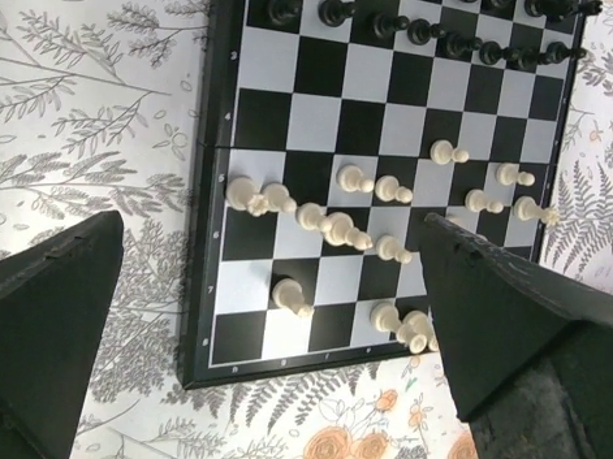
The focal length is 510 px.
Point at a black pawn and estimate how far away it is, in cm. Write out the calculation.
Location: (333, 11)
Opposite edges: (319, 12), (354, 12)
Size in the image = 354 - 319 = 35 px
Physical size ≈ 1.9 cm
Distance = focal length * physical size / size in the image = 510 * 1.9 / 35 = 27.7 cm
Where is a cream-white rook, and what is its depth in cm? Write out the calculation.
Location: (527, 211)
Opposite edges: (516, 203), (557, 223)
Size in the image = sqrt((557 - 516)^2 + (223 - 203)^2) = 46 px
Physical size ≈ 3.2 cm
Distance = focal length * physical size / size in the image = 510 * 3.2 / 46 = 35.5 cm
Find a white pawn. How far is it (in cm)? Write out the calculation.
Location: (352, 178)
Opposite edges: (337, 178), (370, 178)
Size in the image = 370 - 337 = 33 px
Physical size ≈ 1.9 cm
Distance = focal length * physical size / size in the image = 510 * 1.9 / 33 = 29.4 cm
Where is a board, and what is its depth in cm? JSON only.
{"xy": [307, 98], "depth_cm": 28.5}
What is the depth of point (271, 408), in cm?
33.6
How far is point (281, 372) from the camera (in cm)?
31.3
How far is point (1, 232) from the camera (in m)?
0.248
